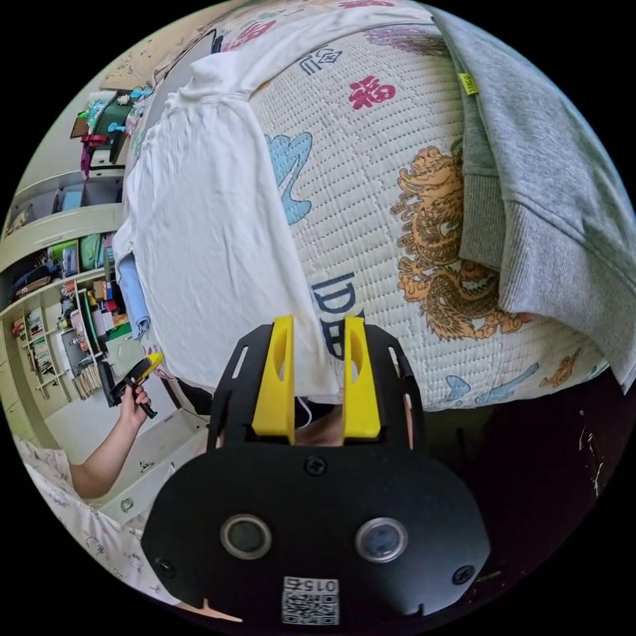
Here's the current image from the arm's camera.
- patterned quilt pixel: 397,218
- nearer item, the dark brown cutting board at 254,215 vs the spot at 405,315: no dark brown cutting board in this image
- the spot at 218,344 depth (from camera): 25 centimeters
